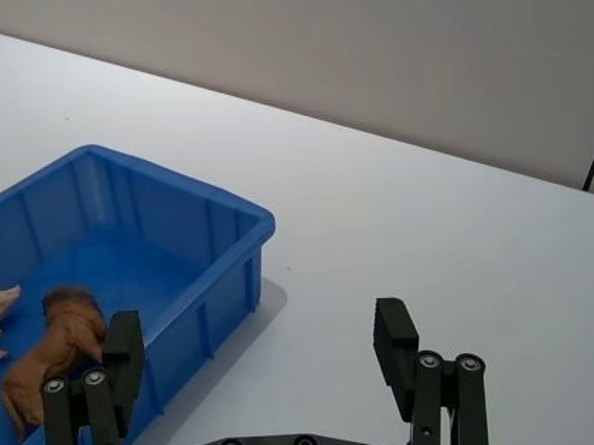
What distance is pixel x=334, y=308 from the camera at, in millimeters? 392
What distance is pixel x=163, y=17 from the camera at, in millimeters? 624
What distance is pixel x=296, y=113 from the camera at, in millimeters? 604
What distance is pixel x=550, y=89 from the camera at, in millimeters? 473
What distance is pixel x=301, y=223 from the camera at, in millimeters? 462
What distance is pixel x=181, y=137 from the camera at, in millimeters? 563
